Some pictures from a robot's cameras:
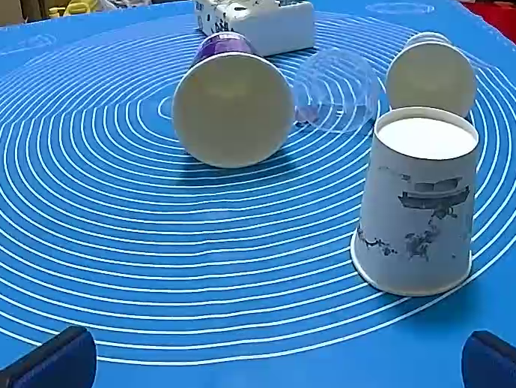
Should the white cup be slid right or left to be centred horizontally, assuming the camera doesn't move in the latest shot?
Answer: Left.
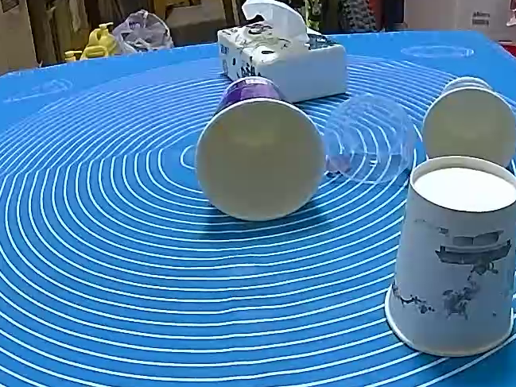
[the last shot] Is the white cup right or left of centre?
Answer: Right.
